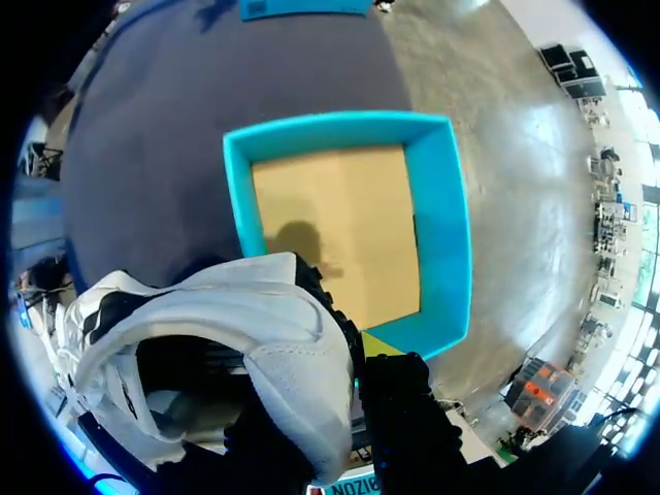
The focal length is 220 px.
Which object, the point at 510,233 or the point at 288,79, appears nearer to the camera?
the point at 288,79

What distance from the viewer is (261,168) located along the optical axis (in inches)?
12.72

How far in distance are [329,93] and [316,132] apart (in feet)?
0.553

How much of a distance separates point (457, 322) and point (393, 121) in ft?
1.115

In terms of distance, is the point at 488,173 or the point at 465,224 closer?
the point at 465,224

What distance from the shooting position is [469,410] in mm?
2105

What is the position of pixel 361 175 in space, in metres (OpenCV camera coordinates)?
(0.030, -0.137, 0.365)

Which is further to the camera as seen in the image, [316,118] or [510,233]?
[510,233]

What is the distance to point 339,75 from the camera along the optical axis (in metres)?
0.323

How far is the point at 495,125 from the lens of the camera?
1.351 m

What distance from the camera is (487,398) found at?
2166 mm

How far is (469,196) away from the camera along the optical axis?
54.25 inches

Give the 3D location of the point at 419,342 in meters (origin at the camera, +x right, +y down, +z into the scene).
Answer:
(0.133, 0.159, 0.348)

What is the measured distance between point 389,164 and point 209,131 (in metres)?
0.339

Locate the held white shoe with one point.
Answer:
[257,331]

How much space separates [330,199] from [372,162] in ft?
0.339

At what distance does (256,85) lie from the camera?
29.0cm

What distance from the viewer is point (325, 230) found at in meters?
0.370
